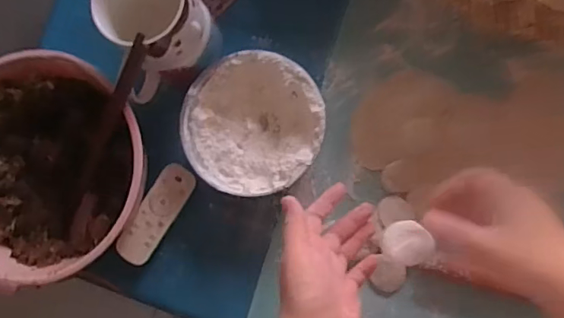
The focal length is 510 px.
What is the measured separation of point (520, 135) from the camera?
19.21 inches

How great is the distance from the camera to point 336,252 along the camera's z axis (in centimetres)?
43.3

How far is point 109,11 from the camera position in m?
0.460

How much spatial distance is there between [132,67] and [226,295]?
0.244 m

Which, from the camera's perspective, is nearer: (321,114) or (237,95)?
(321,114)

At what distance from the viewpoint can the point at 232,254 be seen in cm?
52.6

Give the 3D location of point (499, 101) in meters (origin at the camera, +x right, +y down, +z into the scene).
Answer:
(0.213, -0.056, 0.496)

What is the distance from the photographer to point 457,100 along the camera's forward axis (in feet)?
1.657

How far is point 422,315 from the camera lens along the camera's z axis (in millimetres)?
499

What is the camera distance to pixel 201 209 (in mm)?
535

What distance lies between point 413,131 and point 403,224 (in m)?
0.123

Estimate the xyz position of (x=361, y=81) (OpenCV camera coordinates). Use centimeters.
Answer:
(8.4, -8.2, 53.6)

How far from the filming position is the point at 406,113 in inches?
19.67

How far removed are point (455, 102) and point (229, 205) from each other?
0.824 ft

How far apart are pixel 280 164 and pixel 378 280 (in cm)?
14.7

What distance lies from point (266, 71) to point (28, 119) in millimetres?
239

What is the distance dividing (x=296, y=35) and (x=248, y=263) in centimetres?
25.3

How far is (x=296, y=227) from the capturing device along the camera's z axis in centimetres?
38.2

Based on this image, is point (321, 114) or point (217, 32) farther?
point (217, 32)

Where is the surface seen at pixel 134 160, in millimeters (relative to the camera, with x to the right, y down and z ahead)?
(-133, 2, 459)
